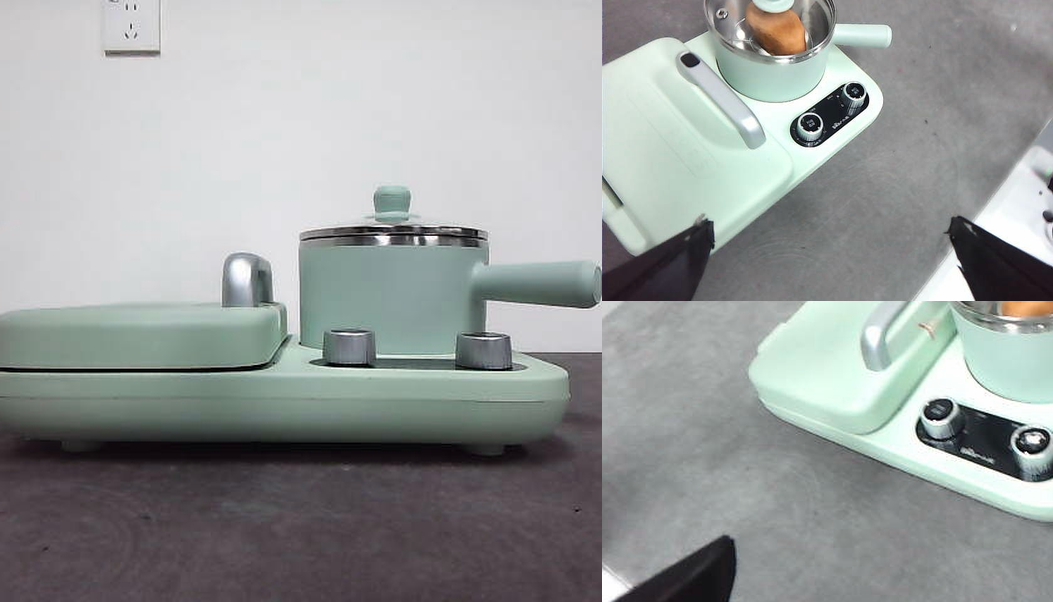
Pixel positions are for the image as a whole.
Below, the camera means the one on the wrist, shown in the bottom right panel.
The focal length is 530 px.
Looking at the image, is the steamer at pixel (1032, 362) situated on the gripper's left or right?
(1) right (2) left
(1)
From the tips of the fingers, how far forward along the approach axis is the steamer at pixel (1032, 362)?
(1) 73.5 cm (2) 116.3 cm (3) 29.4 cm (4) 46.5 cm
(3)
